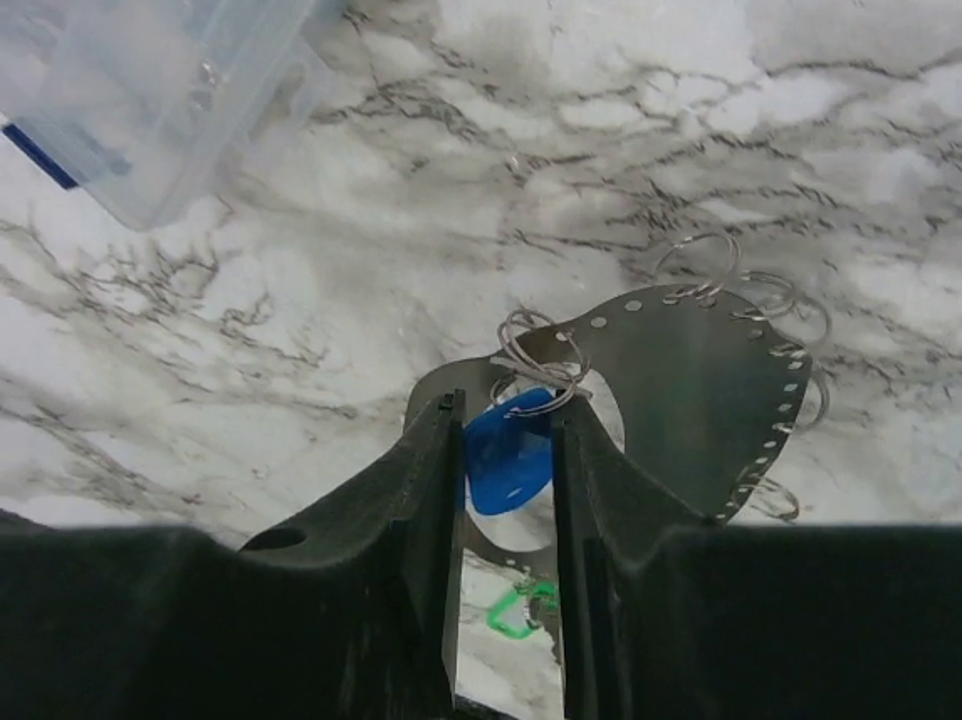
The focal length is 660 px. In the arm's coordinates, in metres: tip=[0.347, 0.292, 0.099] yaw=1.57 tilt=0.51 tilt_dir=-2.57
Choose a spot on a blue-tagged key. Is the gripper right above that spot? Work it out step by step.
Blue-tagged key: at (509, 447)
Where the gripper would land: (516, 408)
Error right in the picture ≈ 0.002 m
Error up in the picture ≈ -0.002 m
Picture right, in the arm's axes = (cos(yaw), sin(yaw)) = (cos(1.57), sin(1.57)) = (0.001, 1.000)
Picture up, in the arm's axes = (-sin(yaw), cos(yaw)) = (-1.000, 0.001)
Move = error right * picture right + error up * picture up = 0.002 * (0.001, 1.000) + (-0.002) * (-1.000, 0.001) = (0.002, 0.002) m
New position = tip + move = (0.347, 0.292) + (0.002, 0.002) = (0.349, 0.294) m
Length of the move = sqrt(0.002^2 + 0.002^2) = 0.003 m
Lined up (within 0.02 m)? 0.003 < 0.02, so yes
